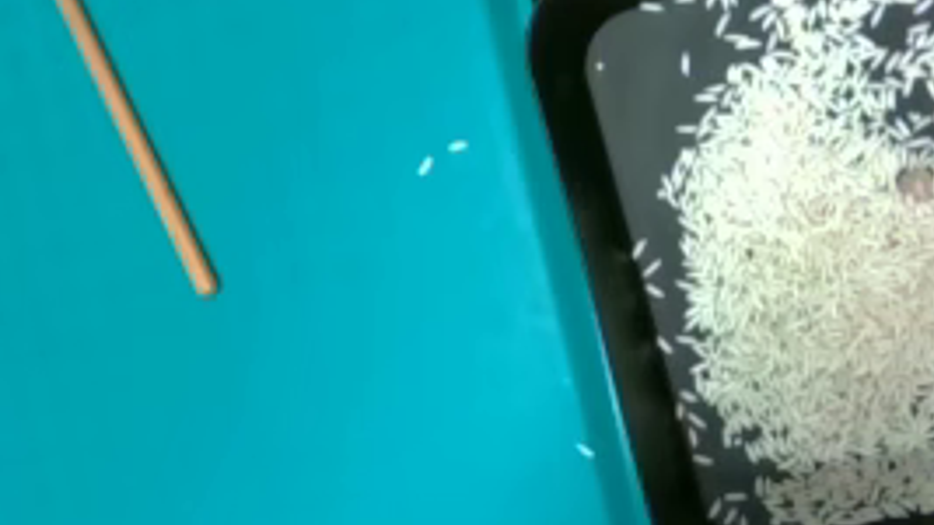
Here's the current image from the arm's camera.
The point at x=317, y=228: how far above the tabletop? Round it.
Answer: Its height is 0 cm.
